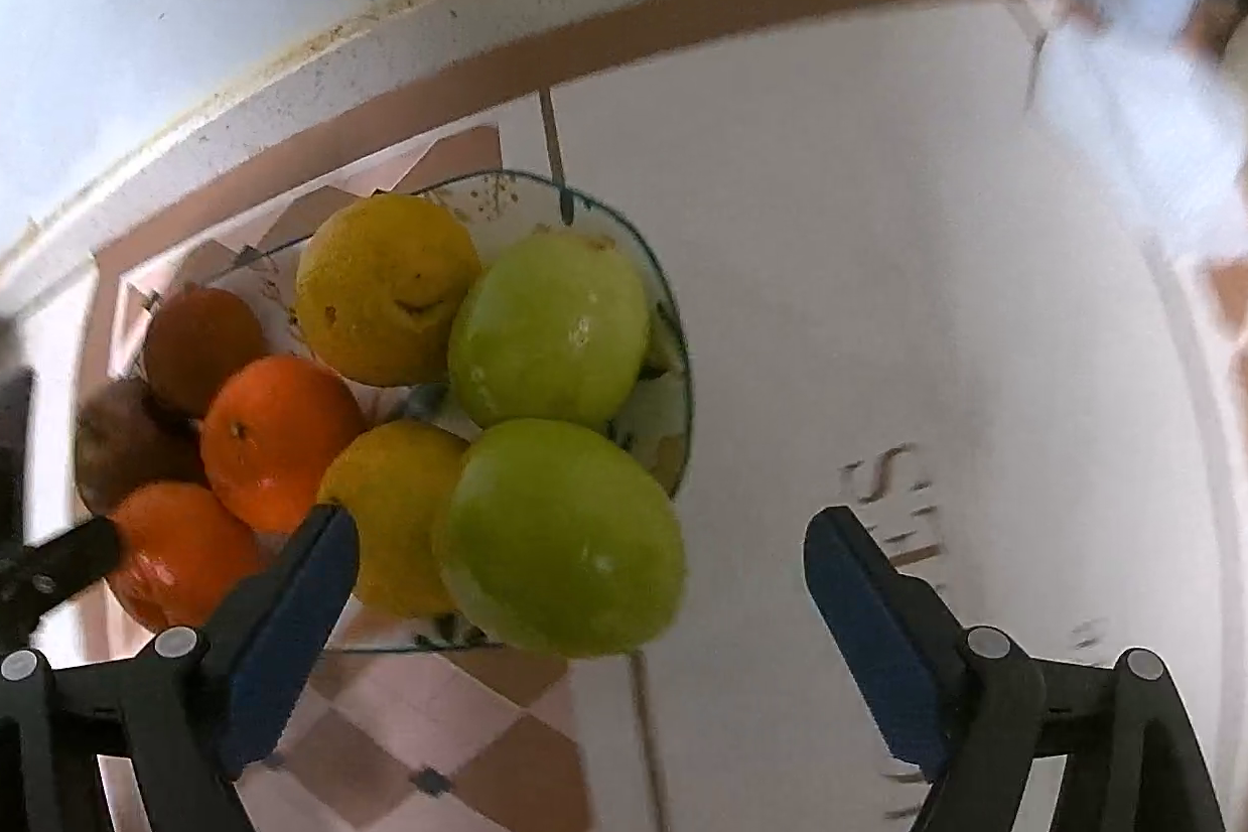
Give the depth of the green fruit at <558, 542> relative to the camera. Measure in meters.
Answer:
~0.118 meters.
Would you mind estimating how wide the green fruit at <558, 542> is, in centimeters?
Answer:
~5.3 centimeters.
